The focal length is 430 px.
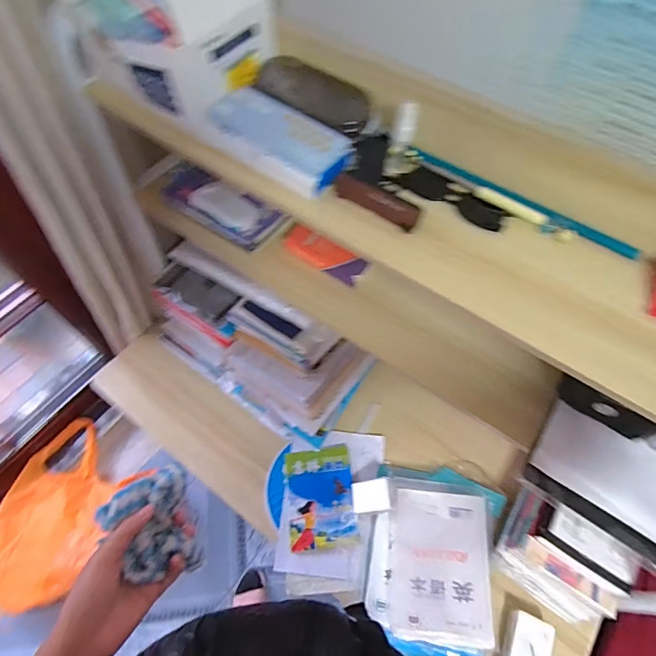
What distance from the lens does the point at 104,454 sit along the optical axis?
142.2cm

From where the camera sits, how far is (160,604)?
4.005ft

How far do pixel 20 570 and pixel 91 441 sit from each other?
1.287 feet

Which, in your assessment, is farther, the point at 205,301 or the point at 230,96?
the point at 205,301

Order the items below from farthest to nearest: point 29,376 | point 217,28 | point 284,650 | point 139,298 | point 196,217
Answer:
point 29,376
point 139,298
point 196,217
point 217,28
point 284,650

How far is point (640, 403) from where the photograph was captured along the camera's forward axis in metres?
0.43

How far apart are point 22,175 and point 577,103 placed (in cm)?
82.9

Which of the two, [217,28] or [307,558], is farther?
[307,558]

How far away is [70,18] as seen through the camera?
0.58 metres

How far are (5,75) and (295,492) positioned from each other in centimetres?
86.4

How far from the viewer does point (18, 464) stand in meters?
1.33

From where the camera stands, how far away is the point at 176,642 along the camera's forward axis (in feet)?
1.44

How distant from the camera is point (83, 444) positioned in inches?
56.46

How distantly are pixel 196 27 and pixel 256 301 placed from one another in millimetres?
487

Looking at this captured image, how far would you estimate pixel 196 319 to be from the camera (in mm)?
967

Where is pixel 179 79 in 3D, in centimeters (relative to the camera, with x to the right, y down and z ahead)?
(-17.9, -30.0, 52.2)

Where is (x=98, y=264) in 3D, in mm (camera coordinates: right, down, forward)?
(-476, -131, 897)

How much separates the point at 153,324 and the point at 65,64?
0.64 meters

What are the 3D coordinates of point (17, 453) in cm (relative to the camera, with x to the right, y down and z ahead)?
(-95.5, 38.5, 133.0)

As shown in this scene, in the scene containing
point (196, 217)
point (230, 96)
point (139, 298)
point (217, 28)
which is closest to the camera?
point (217, 28)

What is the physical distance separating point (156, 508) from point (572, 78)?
0.73 meters

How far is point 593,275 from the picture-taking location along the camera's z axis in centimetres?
49.5

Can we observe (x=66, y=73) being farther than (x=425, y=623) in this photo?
No
